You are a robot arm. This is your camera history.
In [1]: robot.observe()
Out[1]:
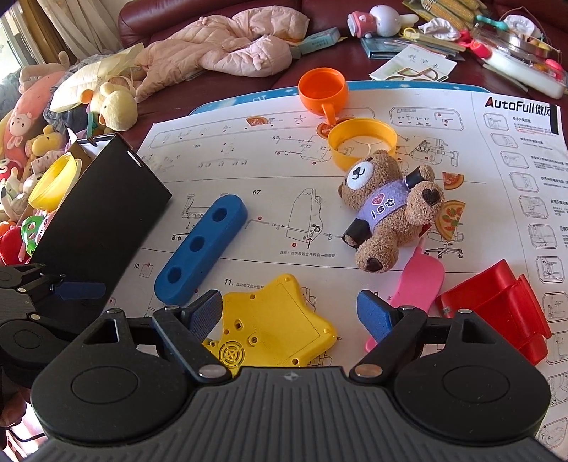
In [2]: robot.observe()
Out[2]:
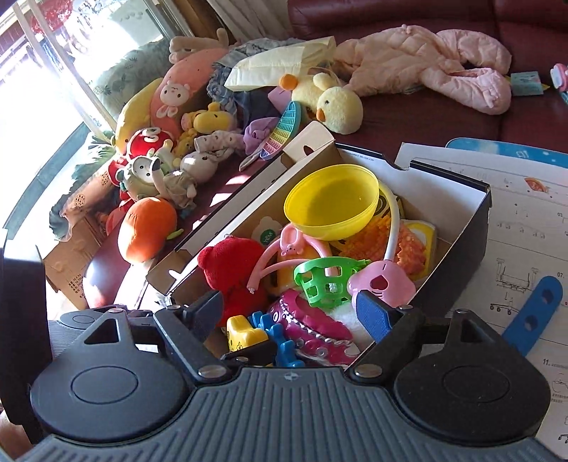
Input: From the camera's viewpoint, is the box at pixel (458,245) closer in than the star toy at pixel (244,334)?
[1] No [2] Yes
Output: [2] Yes
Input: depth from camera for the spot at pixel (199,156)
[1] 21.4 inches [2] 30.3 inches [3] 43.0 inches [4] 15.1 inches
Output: [2] 30.3 inches
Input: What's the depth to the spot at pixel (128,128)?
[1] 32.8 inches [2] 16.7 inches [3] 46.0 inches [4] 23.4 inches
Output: [1] 32.8 inches
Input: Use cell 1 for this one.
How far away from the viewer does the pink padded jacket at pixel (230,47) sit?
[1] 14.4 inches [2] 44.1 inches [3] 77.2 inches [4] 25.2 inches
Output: [4] 25.2 inches
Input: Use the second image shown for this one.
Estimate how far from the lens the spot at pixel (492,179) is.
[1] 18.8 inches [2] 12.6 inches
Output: [2] 12.6 inches
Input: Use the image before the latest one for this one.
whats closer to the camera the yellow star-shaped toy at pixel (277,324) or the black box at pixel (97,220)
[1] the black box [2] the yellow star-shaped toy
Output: [2] the yellow star-shaped toy
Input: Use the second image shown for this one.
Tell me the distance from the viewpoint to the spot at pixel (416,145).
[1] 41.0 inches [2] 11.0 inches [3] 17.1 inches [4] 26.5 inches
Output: [3] 17.1 inches
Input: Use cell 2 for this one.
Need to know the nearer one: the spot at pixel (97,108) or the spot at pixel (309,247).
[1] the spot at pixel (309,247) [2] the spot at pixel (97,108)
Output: [1] the spot at pixel (309,247)
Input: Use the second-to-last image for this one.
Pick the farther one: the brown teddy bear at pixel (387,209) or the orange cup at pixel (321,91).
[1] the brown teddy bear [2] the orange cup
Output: [2] the orange cup
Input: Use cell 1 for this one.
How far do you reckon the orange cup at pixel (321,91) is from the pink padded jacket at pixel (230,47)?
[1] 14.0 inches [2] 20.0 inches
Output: [2] 20.0 inches
